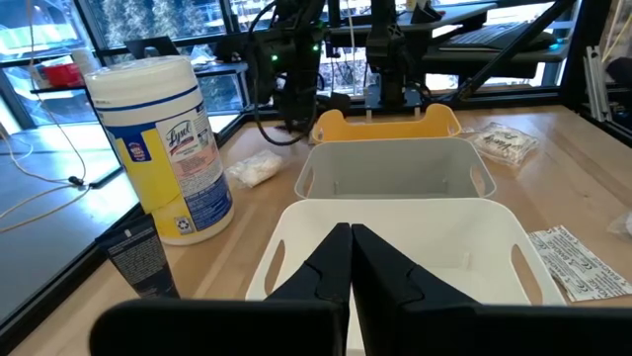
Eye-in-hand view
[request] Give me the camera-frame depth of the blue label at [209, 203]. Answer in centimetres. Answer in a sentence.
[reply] From the lens, the blue label at [209, 203] is about 39.4cm away.
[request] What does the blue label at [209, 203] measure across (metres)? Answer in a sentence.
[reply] Edge to edge, the blue label at [209, 203] spans 0.057m.
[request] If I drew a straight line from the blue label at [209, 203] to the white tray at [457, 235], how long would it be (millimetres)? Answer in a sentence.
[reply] The blue label at [209, 203] and the white tray at [457, 235] are 282mm apart.
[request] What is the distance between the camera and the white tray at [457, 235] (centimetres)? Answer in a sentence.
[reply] The z-distance from the camera to the white tray at [457, 235] is 28.9cm.
